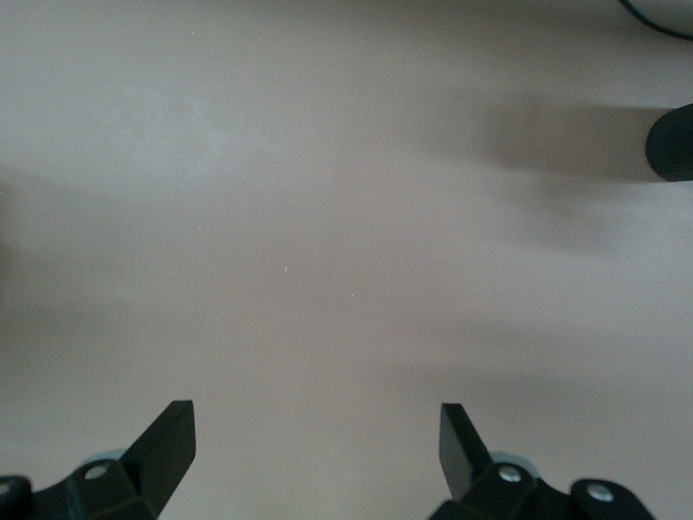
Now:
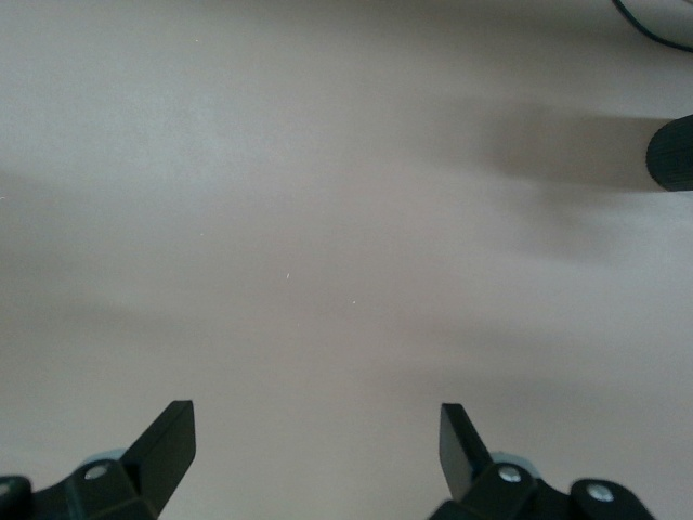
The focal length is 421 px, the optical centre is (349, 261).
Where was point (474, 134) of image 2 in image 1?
[473, 126]
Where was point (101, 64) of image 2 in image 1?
[96, 57]
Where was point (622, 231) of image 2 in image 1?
[621, 222]
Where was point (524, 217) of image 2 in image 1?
[523, 208]
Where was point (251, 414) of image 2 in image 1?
[251, 408]
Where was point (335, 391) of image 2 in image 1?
[334, 385]
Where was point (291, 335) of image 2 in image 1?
[290, 328]
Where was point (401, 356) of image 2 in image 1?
[400, 349]
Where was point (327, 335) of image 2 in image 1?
[326, 328]
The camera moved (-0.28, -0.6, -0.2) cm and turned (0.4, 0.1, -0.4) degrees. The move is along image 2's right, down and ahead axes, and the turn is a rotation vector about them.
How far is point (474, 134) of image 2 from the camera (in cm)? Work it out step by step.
In image 1: (473, 126)
Lens distortion: small
Without the rotation = (473, 126) rotated by (-0.4, -0.1, 0.4) degrees = (473, 130)
Parallax in y = 130 - 134 = -4 px, too small to triangulate
Depth by eye ≈ 55.7 cm
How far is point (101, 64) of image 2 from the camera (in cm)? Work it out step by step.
In image 1: (96, 57)
Lens distortion: small
Without the rotation = (96, 57) rotated by (-0.4, -0.1, 0.4) degrees = (97, 59)
Parallax in y = 59 - 64 = -5 px, too small to triangulate
Depth by eye ≈ 55.6 cm
